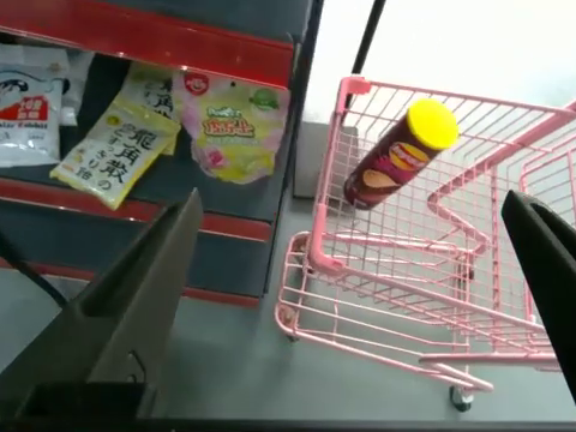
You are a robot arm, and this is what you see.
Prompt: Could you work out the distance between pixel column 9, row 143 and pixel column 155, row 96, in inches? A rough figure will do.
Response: 10 in

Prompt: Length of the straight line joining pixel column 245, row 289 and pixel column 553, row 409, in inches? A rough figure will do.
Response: 39 in

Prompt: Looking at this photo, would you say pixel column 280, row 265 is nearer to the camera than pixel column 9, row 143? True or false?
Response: false

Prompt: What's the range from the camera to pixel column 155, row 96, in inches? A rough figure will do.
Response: 30 in

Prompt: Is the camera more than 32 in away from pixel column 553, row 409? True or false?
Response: true

